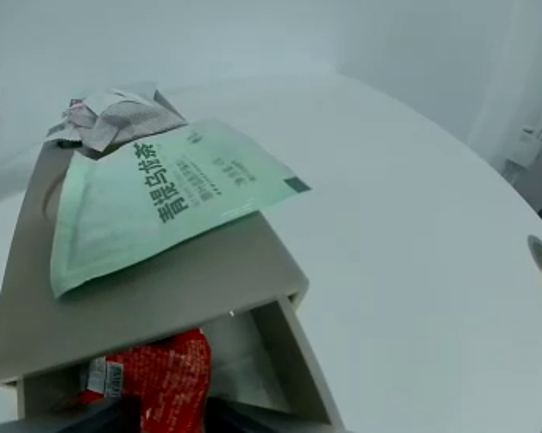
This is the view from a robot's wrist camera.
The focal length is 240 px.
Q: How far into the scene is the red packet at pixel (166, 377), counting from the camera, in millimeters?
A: 84
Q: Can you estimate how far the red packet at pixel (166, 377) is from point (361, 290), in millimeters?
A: 134
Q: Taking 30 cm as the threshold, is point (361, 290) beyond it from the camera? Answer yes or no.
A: no
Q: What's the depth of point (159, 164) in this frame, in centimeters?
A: 11
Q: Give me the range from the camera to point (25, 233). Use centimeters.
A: 8
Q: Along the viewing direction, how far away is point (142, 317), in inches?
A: 2
